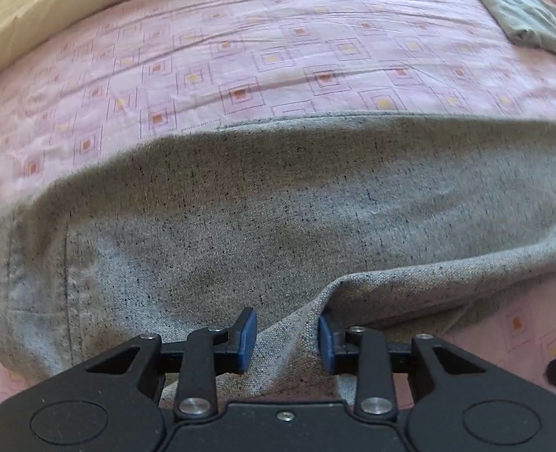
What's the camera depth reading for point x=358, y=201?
8.3 inches
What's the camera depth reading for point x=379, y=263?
7.6 inches
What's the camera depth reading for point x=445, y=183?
8.6 inches
